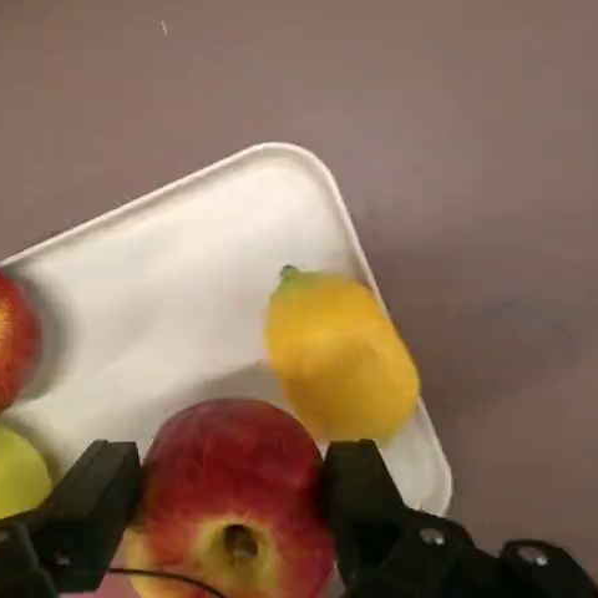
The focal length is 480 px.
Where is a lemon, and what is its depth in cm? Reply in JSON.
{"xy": [340, 353], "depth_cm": 19.6}
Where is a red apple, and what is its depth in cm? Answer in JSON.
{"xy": [227, 492], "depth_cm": 12.3}
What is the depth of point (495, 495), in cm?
25.9
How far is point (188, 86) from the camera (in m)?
0.250
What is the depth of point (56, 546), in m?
0.098
